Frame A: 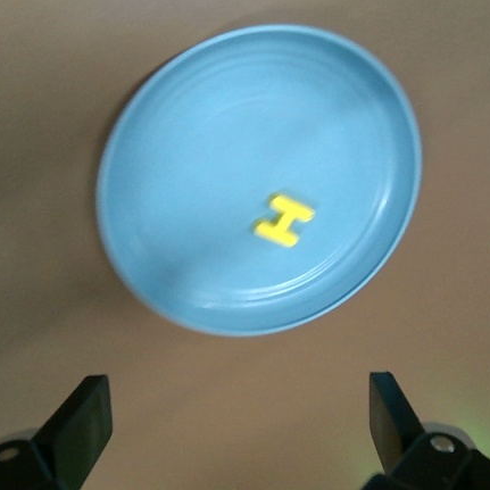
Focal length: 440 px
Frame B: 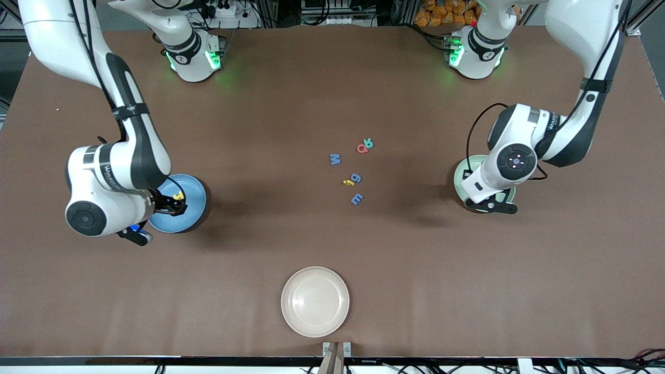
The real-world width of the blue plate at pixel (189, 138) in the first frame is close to 19 cm.
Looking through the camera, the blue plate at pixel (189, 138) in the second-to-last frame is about 25 cm away.
